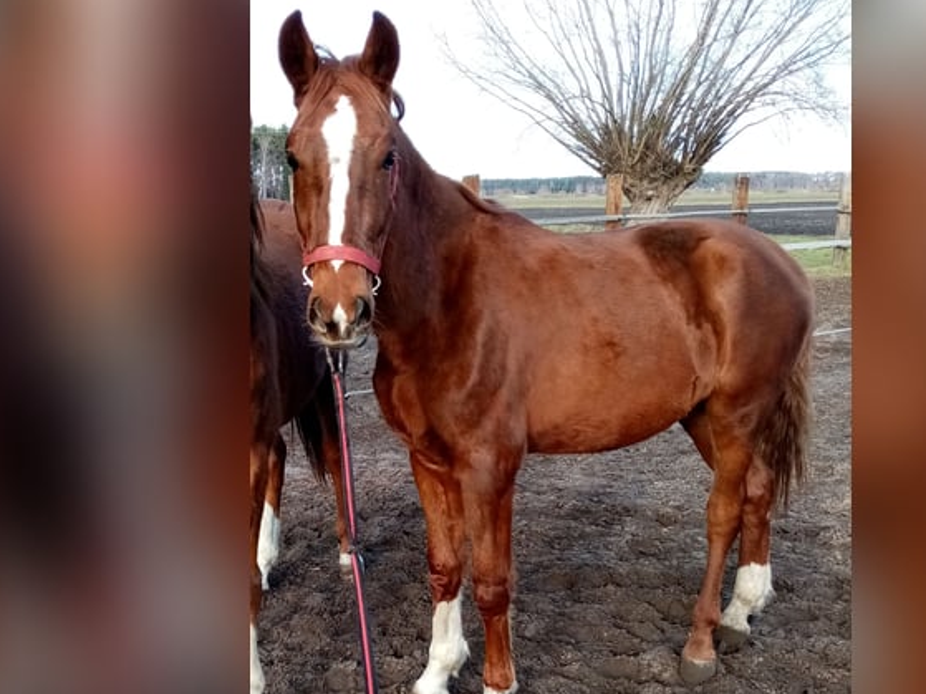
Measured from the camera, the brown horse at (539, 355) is 2.757 metres away.
